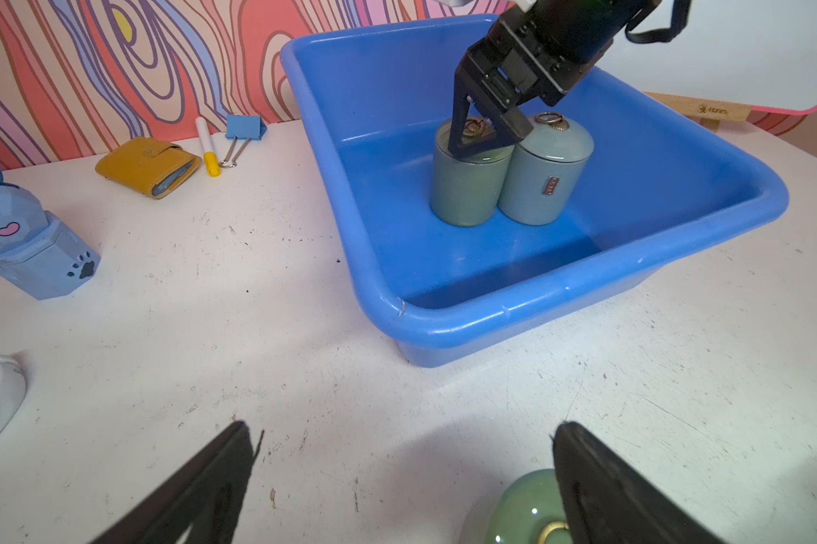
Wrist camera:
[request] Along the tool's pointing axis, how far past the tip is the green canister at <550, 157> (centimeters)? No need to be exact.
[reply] Approx. 25 cm
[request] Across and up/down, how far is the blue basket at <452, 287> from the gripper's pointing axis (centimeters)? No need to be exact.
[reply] 5 cm to the right and 8 cm down
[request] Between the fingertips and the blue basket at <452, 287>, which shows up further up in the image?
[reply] The blue basket at <452, 287>
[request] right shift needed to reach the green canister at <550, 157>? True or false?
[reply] True
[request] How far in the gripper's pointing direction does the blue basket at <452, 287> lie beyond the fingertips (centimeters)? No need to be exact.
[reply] Approx. 21 cm
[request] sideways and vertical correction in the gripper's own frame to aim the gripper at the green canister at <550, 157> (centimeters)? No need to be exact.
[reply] 14 cm to the right and 3 cm up
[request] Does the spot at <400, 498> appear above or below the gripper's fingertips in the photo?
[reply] Below
